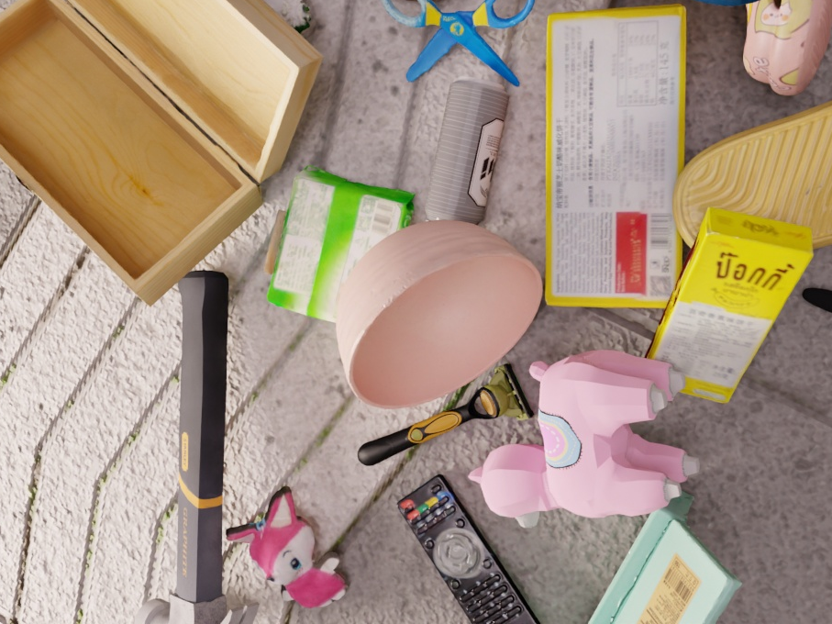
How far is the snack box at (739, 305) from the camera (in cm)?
53.5
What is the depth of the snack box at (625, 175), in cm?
58.1
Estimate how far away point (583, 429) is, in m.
0.545
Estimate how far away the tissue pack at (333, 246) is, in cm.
64.4
